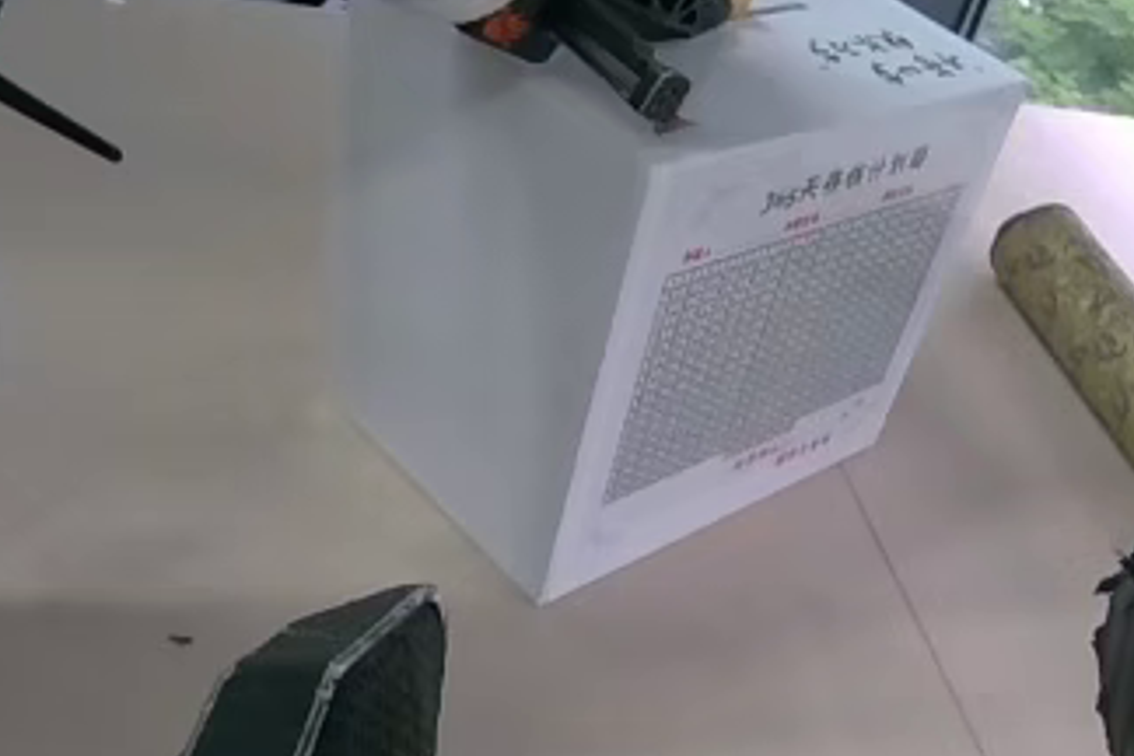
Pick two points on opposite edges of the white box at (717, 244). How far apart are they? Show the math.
Real span ≈ 19.7 cm
Opposite edges: (341, 318), (980, 193)
Apparent span = √((980 - 341)² + (318 - 193)²) = 651 px
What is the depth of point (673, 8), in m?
0.340
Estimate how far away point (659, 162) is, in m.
0.319
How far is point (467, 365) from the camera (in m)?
0.386
